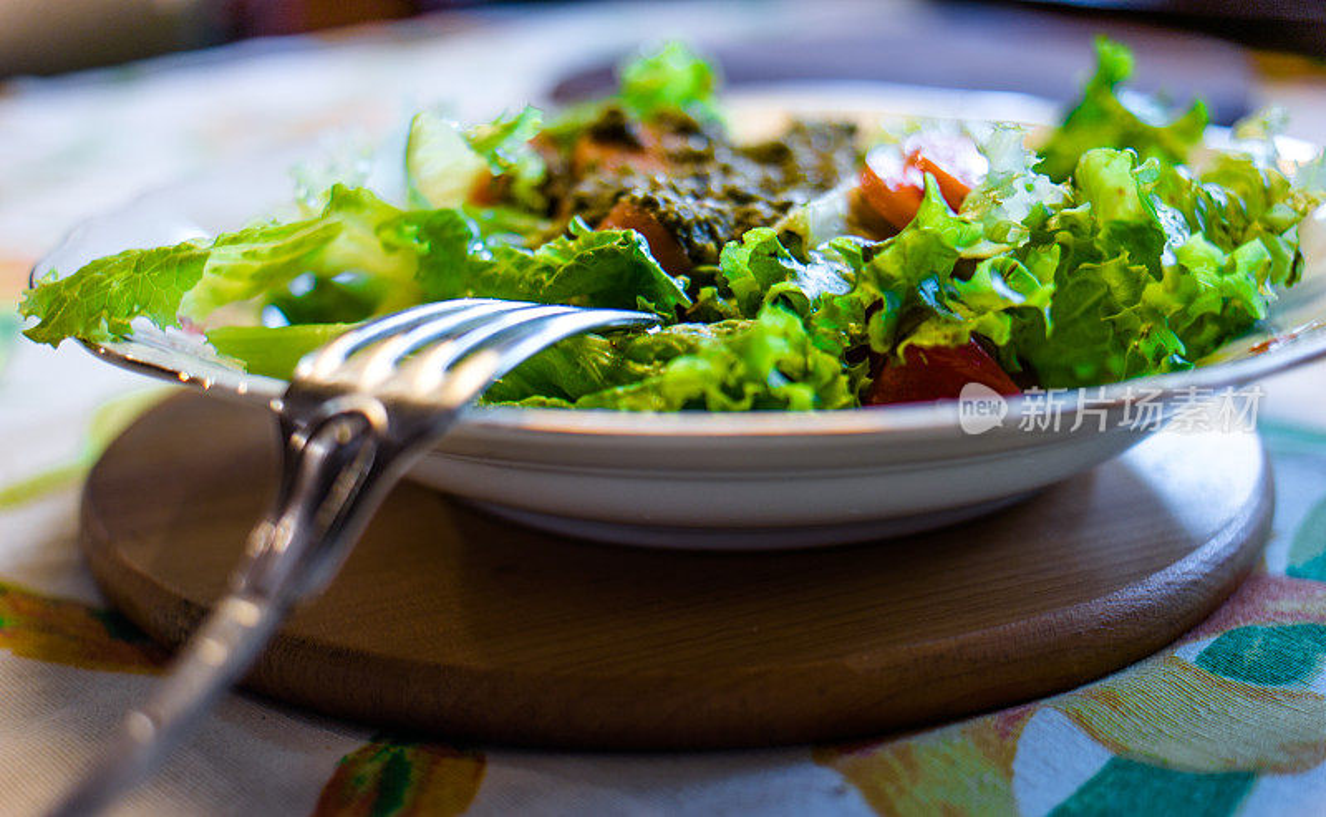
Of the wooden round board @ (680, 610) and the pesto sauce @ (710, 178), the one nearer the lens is the wooden round board.
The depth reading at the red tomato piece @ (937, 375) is 35.4 centimetres.
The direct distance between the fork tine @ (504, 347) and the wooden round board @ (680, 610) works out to 7.0 centimetres.
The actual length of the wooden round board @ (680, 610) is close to 22.3 centimetres.
